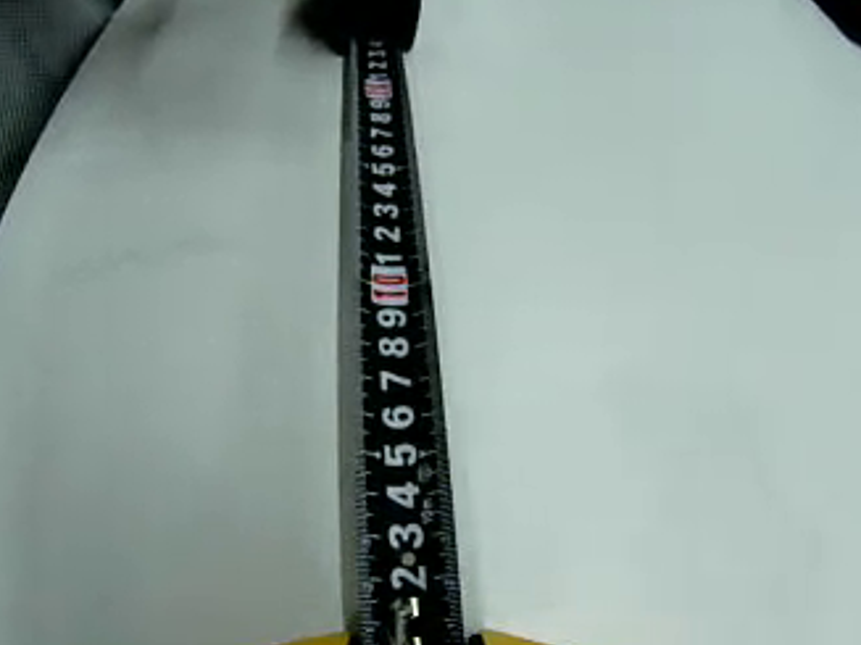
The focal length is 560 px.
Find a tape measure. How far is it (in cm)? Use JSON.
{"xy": [404, 609], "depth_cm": 11.0}
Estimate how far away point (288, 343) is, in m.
0.16
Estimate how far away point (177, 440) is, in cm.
14.9
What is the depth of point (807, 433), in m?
0.15
